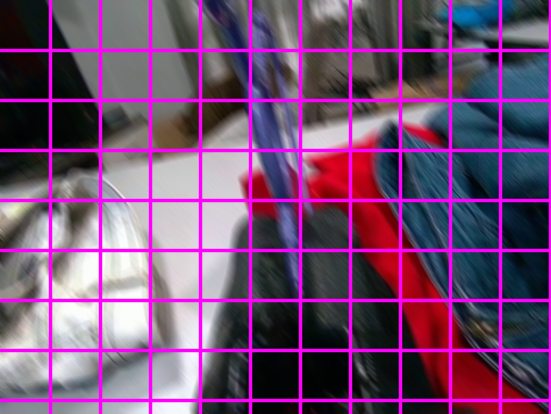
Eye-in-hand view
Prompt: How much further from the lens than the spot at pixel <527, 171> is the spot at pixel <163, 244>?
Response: By about 6.6 in.

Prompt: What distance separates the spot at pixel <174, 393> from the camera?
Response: I'd estimate 7.6 in.

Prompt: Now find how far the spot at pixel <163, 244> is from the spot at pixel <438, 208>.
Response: Straight line: 9.5 in.

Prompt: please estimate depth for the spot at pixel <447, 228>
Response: 7.3 in or so.

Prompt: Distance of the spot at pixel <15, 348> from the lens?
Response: Around 8.1 in.

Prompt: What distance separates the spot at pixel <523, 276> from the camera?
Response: 6.7 in from the camera.

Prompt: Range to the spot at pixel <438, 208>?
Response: 7.7 in, roughly.

